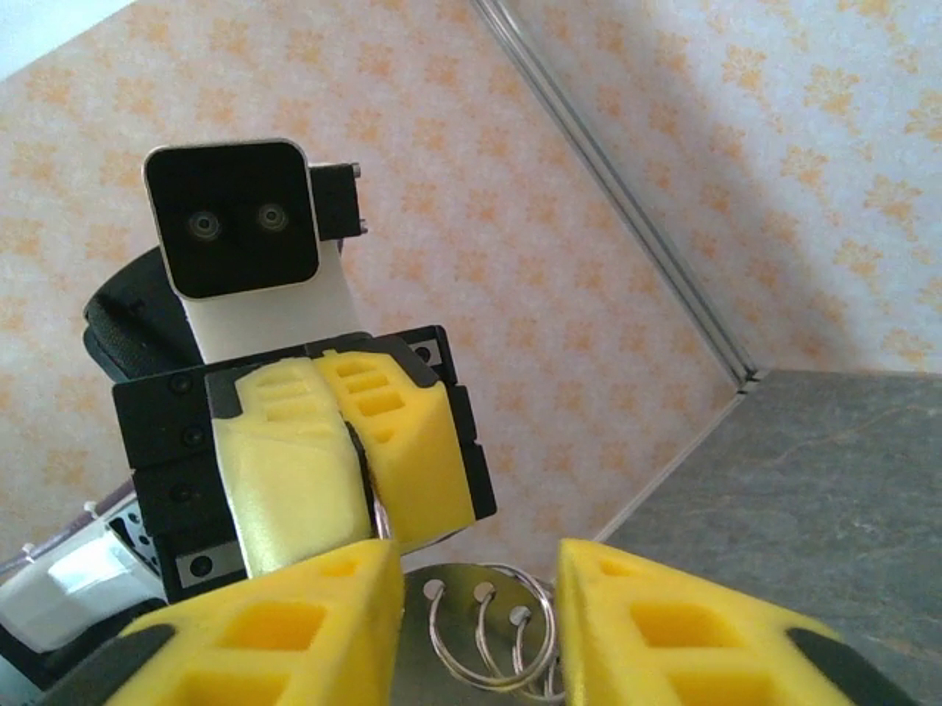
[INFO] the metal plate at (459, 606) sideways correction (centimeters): left 0.3
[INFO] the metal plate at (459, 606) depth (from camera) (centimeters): 10.4
